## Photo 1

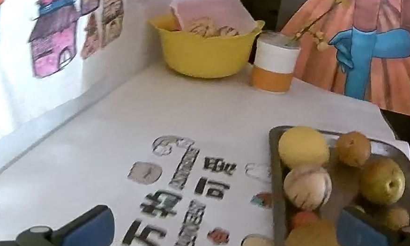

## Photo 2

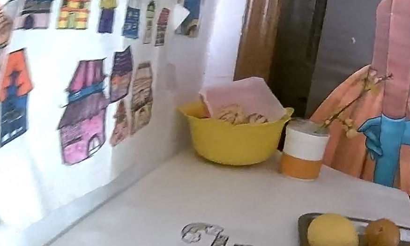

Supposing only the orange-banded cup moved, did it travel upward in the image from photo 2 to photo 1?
yes
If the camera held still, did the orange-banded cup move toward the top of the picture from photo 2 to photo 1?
yes
